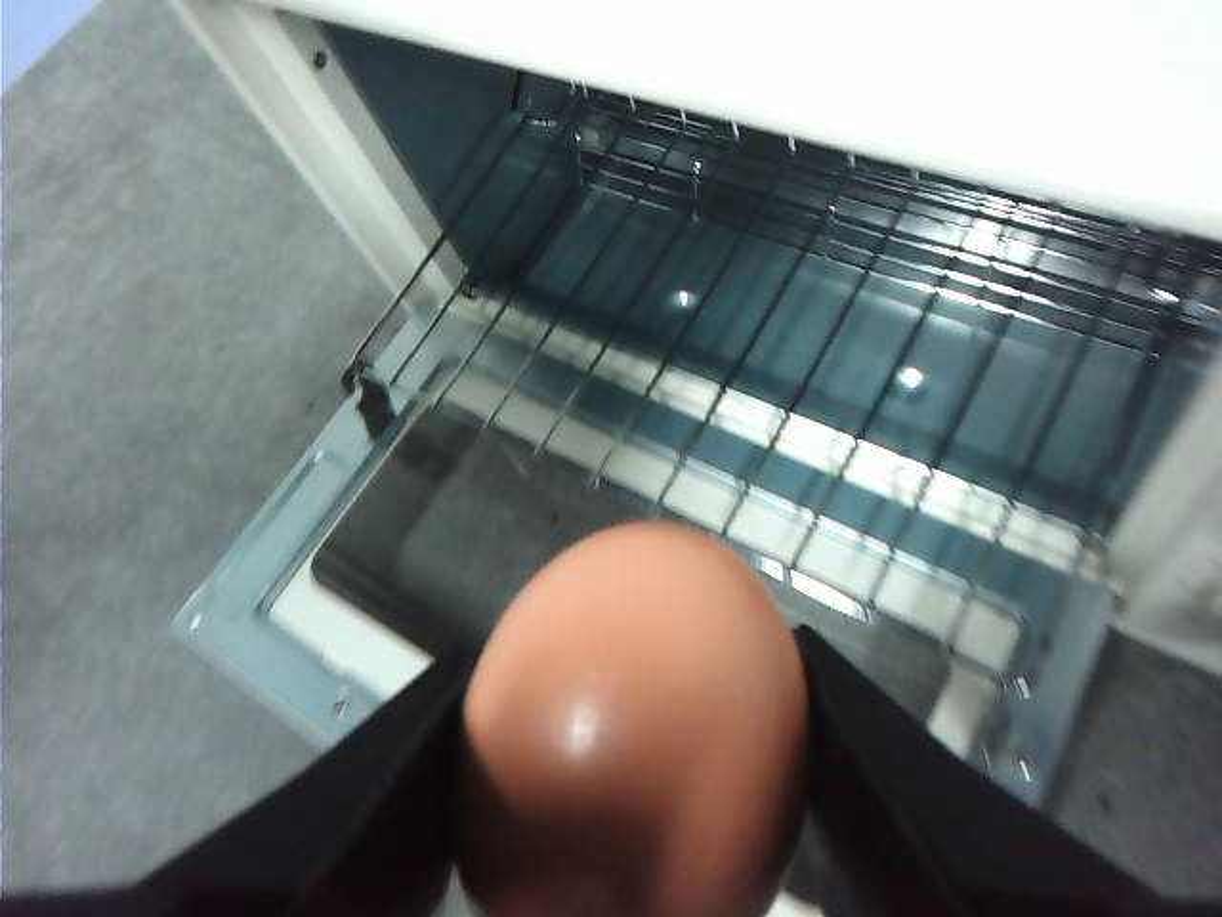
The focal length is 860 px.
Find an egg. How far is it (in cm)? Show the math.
Location: (634, 705)
Opposite edges: (463, 719), (806, 719)
Span in the image = 806 − 463 = 343 px
Actual span ≈ 3.8 cm
Distance from the camera = focal length × actual span / span in the image = 860 × 3.8 / 343 = 9.5 cm
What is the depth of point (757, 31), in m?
0.170
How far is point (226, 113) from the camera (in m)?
0.544
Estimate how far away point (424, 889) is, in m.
0.095
